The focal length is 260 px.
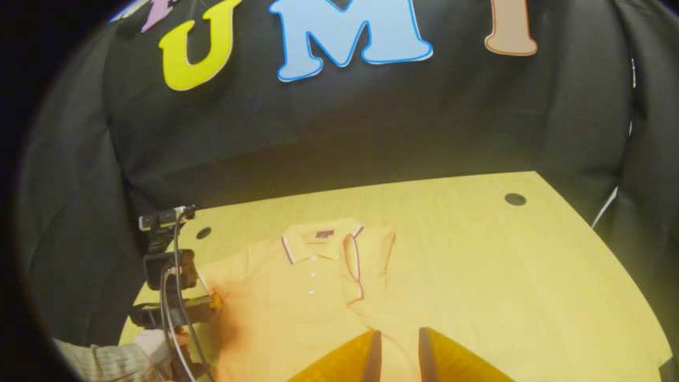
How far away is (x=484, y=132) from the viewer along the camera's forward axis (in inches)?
22.31

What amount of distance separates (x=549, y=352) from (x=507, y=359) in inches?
2.46

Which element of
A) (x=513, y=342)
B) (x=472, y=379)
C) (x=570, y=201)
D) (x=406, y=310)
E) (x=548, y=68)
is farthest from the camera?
(x=570, y=201)

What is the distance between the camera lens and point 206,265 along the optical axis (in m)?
0.54

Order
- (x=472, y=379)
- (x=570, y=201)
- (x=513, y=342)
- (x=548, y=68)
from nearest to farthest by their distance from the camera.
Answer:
(x=472, y=379), (x=513, y=342), (x=548, y=68), (x=570, y=201)

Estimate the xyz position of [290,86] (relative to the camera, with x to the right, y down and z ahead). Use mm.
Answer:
(-136, -297, 582)

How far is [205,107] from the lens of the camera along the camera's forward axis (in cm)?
65.4

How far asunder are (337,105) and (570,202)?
0.72m

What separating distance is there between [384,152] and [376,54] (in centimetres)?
29.2

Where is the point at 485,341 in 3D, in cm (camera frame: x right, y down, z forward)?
(18.2, 22.3, 23.4)

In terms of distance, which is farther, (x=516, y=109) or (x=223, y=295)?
(x=516, y=109)

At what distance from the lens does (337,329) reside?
1.048 ft

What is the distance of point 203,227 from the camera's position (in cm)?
73.6

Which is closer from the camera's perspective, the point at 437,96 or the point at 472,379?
the point at 472,379

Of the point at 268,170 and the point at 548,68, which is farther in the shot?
the point at 268,170

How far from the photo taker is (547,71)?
1.363 feet

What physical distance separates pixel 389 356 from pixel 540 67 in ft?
2.52

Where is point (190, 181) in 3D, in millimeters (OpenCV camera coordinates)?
(-536, -56, 790)

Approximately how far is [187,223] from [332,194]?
56.0 cm

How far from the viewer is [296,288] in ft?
1.37

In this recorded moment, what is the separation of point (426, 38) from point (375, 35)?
0.12 m

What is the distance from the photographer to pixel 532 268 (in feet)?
1.04

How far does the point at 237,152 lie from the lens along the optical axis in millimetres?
719
